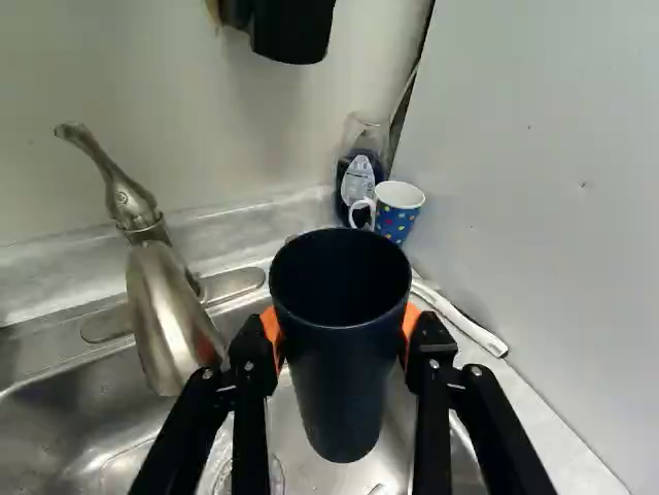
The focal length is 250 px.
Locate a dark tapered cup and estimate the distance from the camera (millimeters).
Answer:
(345, 383), 129 millimeters

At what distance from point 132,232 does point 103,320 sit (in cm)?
18.1

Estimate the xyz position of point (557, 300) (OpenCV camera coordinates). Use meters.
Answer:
(0.266, 0.053, 0.296)

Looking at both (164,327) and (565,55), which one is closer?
(164,327)

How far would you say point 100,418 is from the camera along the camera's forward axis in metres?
0.368

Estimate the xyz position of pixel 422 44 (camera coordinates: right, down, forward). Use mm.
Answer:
(140, -355, 407)

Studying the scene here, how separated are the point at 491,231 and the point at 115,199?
46.2 centimetres

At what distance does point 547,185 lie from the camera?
10.86 inches

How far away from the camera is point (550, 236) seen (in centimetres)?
28.7

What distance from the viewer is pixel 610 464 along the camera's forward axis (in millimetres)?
283

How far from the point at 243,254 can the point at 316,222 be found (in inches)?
6.46

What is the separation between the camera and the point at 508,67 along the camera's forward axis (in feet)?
0.914

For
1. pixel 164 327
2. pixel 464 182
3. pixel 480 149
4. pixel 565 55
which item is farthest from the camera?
pixel 464 182

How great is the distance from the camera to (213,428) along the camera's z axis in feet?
0.376

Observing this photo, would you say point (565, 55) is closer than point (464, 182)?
Yes

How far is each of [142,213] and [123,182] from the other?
3.6 centimetres

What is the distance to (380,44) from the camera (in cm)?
38.3

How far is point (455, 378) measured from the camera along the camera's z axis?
0.387ft
